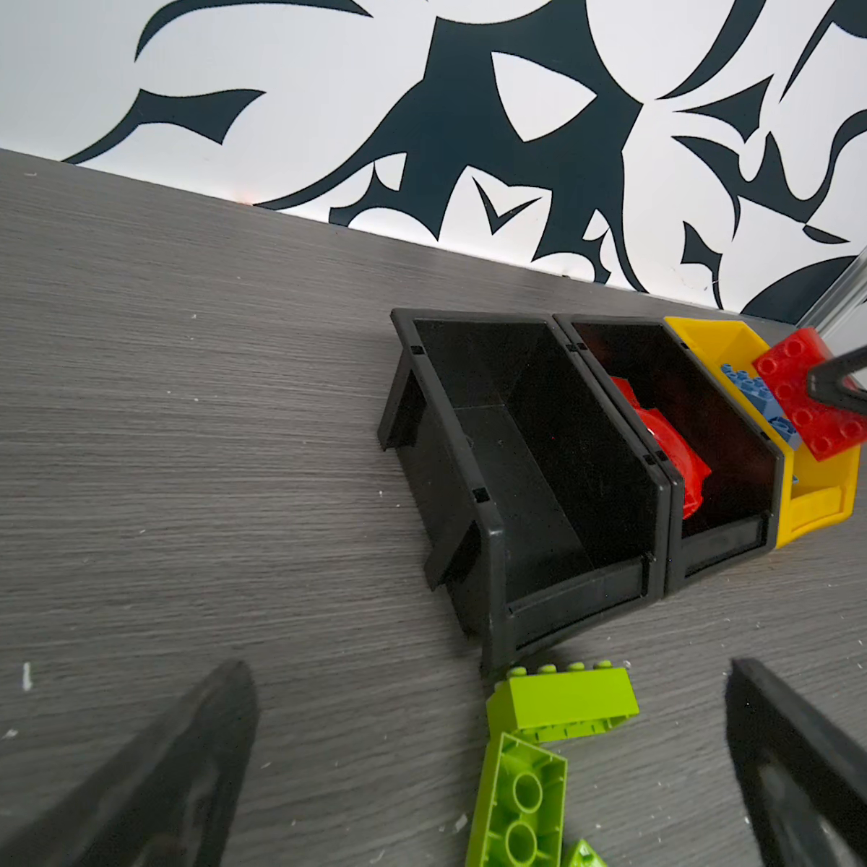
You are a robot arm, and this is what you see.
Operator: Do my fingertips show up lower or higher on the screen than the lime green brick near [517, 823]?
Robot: In the photo, the fingertips appear higher than the lime green brick near [517, 823].
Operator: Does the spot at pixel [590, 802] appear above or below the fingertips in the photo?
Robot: The spot at pixel [590, 802] appears below the fingertips in the photo.
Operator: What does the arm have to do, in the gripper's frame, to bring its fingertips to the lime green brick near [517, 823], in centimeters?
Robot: It's 1.4 cm right, 13.2 cm down and 4.1 cm forward in the gripper's frame.
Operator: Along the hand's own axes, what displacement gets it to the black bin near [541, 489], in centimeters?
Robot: Using the gripper's own axes, the move from the fingertips to the black bin near [541, 489] is 4.4 cm right, 10.7 cm down and 21.9 cm forward.
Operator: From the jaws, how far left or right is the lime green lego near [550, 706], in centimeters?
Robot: Roughly 3.1 cm right.
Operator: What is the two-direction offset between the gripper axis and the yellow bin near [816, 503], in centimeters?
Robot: Aligning the claw with the yellow bin near [816, 503] in the end effector's frame takes 26.2 cm right and 14.0 cm down.
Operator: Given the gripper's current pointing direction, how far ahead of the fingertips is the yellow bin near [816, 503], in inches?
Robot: The yellow bin near [816, 503]: 9.6 in.
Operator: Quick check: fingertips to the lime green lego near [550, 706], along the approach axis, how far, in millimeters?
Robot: Roughly 76 mm.
